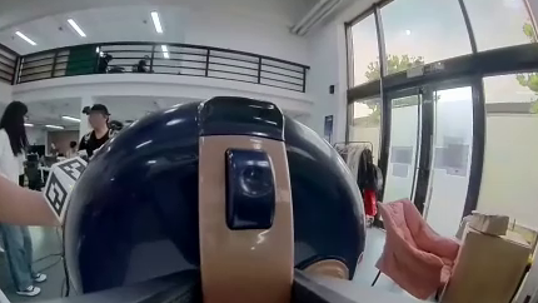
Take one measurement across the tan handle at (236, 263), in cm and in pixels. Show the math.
Real size ≈ 4.0 cm
Endpoints: (200, 263), (293, 263)
Apparent size = 293 − 200 = 93 px
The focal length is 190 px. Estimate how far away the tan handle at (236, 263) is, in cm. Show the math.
Distance from the camera = focal length × real size ÷ apparent size = 190 × 4.0 ÷ 93 = 8.2 cm
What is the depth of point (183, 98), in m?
4.138
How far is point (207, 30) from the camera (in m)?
4.023
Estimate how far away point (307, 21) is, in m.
3.986
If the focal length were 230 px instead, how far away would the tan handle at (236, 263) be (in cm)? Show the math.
Distance from the camera = focal length × real size ÷ apparent size = 230 × 4.0 ÷ 93 = 9.9 cm
